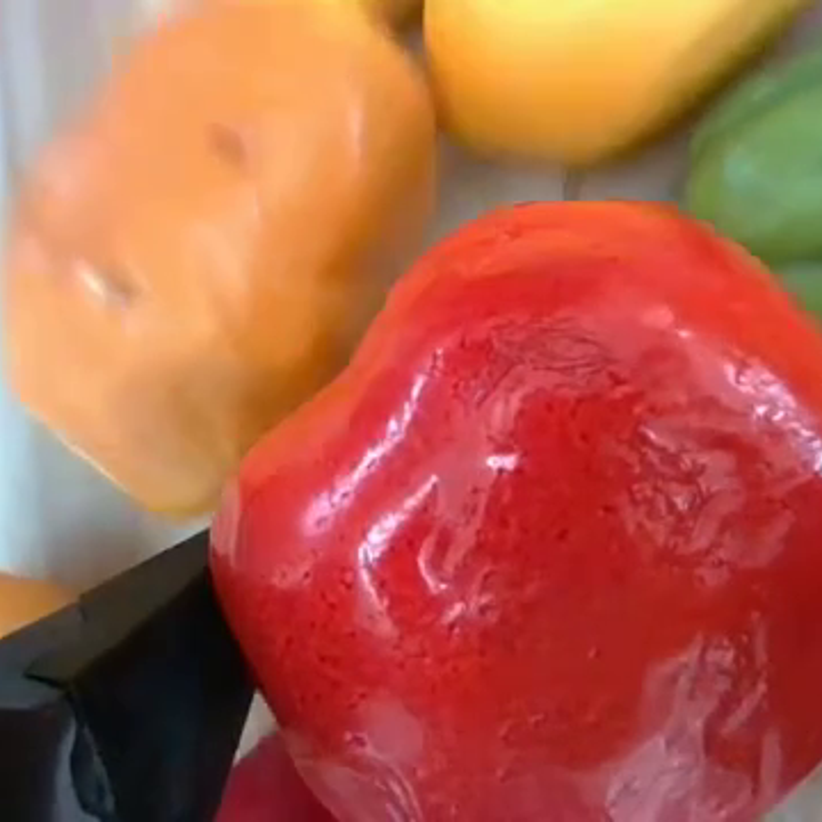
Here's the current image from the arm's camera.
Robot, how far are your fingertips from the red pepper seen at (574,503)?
4.3 cm
